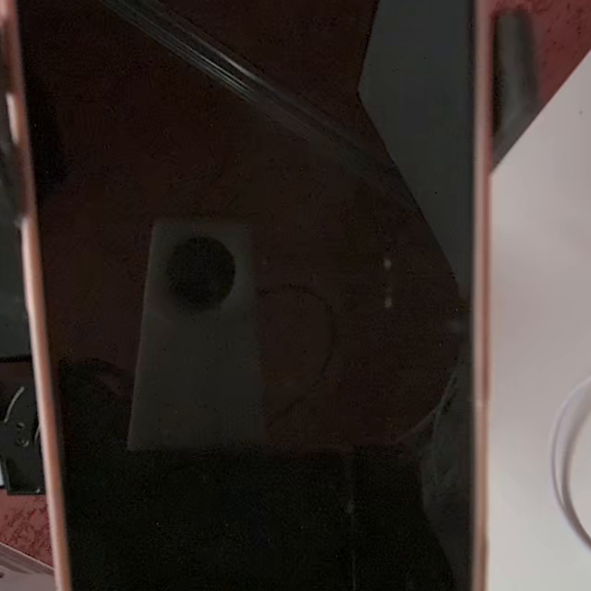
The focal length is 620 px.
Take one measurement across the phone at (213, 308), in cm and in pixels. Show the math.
Physical span ≈ 7.4 cm
Endpoints: (30, 318), (485, 294)
Apparent span = √((485 − 30)² + (318 − 294)²) = 456 px
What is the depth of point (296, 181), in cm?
9.9
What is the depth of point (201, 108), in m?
0.095
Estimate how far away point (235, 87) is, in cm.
9.5
